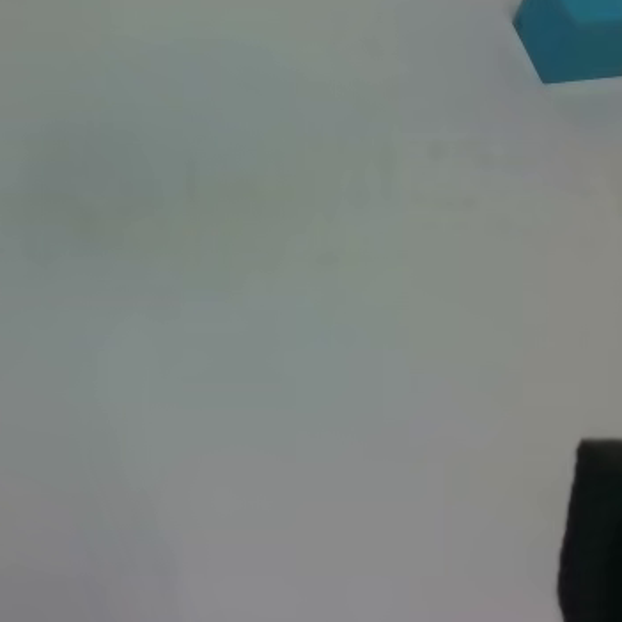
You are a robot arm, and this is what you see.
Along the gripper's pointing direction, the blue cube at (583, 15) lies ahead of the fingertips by 0.337 metres.
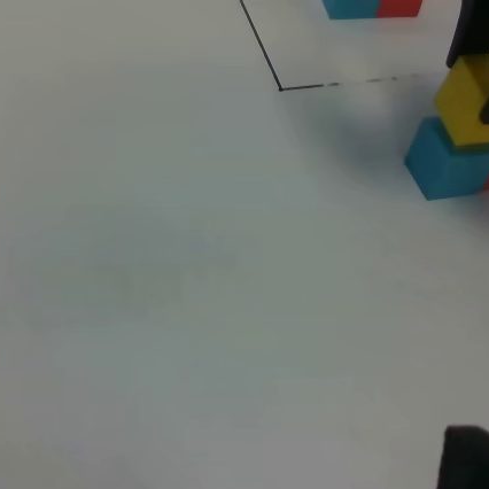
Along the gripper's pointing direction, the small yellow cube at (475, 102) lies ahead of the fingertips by 0.311 metres.
